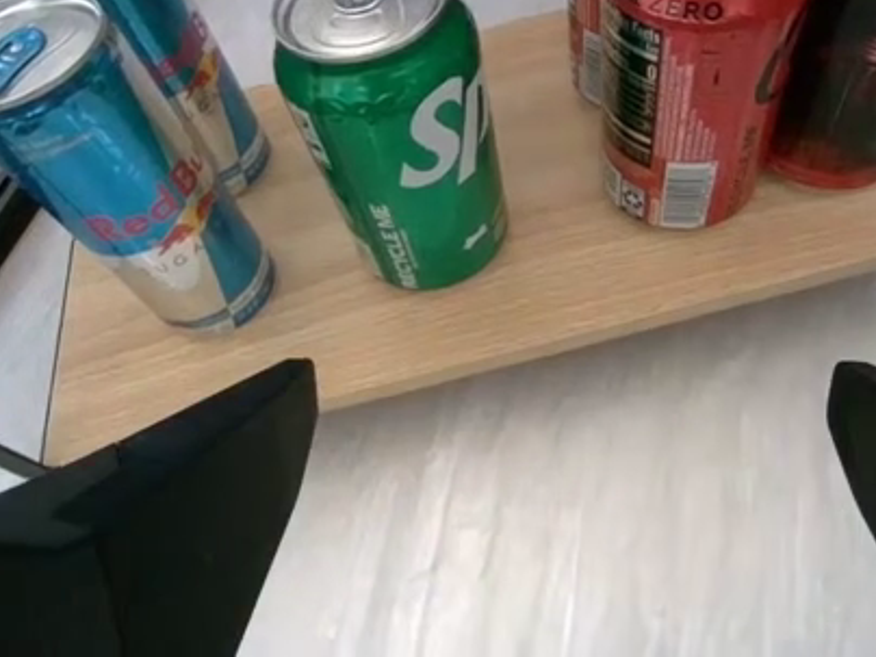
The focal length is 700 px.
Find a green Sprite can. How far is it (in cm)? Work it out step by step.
Pixel: (393, 118)
Edge pixels: (312, 156), (484, 77)
Size in the image = sqrt((484 - 312)**2 + (156 - 77)**2) = 189 px
Physical size ~ 6.0 cm
Distance from the camera = focal length * physical size / size in the image = 700 * 6.0 / 189 = 22.2 cm
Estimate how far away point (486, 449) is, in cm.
29.9
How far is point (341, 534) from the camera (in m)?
0.288
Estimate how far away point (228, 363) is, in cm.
28.5
